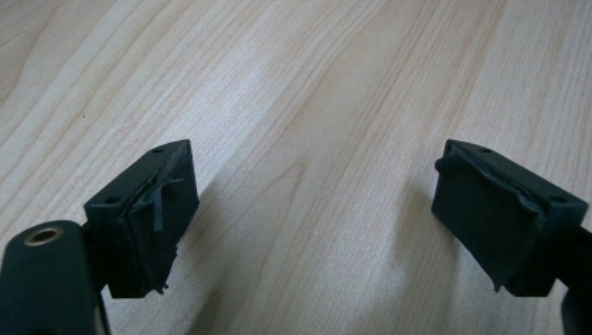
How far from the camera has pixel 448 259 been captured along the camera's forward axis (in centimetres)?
9.4

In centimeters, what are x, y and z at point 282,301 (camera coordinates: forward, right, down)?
(8.9, -0.4, 3.9)

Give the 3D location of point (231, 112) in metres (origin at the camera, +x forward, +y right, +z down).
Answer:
(0.115, -0.024, -0.021)

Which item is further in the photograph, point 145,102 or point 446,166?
point 145,102

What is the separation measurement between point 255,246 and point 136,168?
0.138ft

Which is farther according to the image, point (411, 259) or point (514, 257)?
point (411, 259)

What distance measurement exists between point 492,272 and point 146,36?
0.15 metres

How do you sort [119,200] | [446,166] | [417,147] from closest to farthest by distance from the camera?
1. [119,200]
2. [446,166]
3. [417,147]

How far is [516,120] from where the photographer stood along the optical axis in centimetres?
11.5

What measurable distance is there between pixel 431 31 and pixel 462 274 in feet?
0.33

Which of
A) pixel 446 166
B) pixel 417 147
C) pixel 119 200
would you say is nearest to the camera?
pixel 119 200

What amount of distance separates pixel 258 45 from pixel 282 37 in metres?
0.01

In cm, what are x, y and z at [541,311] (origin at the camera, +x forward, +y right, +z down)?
(8.8, 7.1, 4.2)

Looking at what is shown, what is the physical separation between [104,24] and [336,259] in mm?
138

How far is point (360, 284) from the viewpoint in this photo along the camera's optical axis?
0.299 feet

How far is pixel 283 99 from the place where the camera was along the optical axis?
0.386ft

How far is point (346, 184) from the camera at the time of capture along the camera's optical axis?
0.10m

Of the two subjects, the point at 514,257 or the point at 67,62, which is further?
the point at 67,62

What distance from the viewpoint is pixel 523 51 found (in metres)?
0.13

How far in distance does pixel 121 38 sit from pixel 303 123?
3.48 inches

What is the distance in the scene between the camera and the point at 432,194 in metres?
0.10

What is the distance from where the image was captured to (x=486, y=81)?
12.3 cm

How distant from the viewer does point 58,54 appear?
0.13 metres
